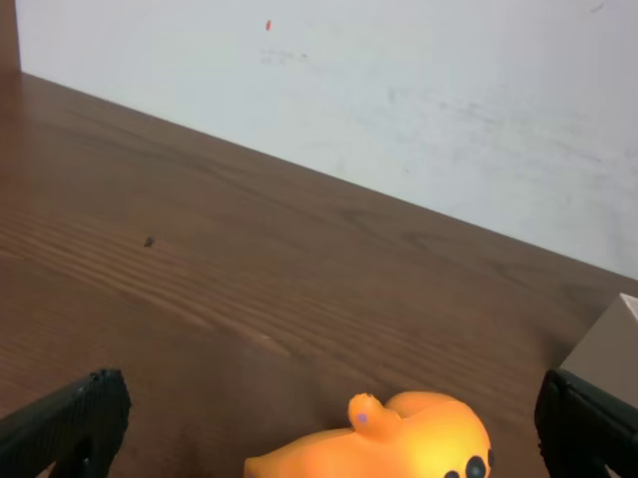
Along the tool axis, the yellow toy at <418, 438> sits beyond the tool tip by eight centimetres.
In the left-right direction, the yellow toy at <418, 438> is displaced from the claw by five centimetres to the right.
